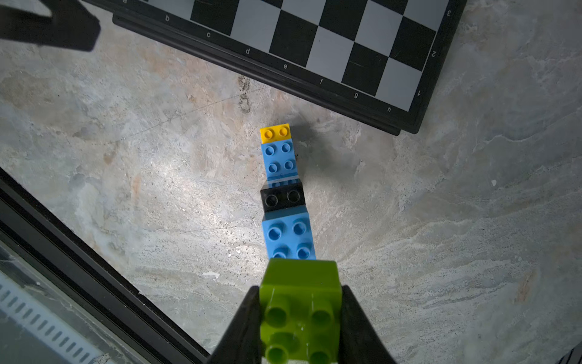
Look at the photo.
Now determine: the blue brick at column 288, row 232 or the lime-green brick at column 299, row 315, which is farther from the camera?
The blue brick is deeper.

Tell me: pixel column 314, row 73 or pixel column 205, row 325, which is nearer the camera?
Pixel column 314, row 73 is closest.

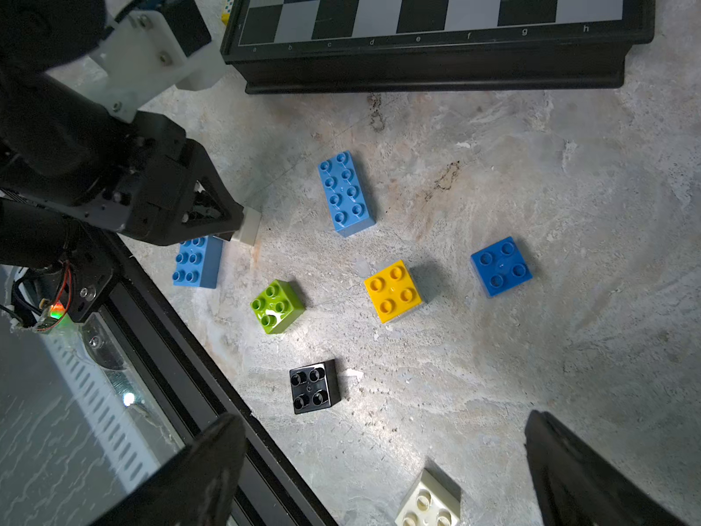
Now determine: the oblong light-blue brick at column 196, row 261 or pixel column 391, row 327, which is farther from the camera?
The oblong light-blue brick at column 196, row 261 is deeper.

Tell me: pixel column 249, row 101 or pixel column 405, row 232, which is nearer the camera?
Pixel column 405, row 232 is closest.

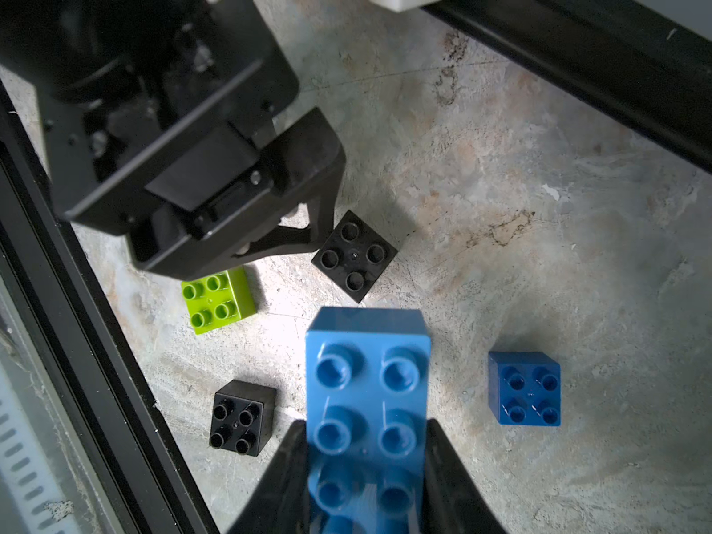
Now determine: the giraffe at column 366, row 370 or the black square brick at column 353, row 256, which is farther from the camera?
The black square brick is deeper.

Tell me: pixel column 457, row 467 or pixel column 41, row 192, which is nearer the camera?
Pixel column 457, row 467 is closest.

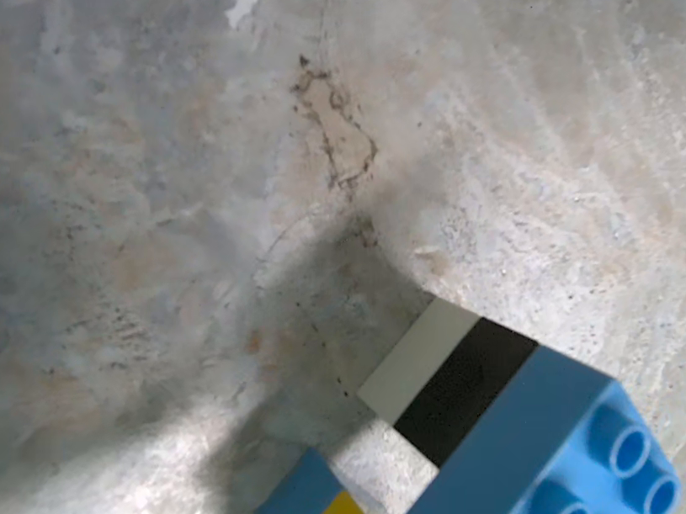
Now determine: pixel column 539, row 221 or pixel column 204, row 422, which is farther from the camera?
Pixel column 539, row 221 is deeper.

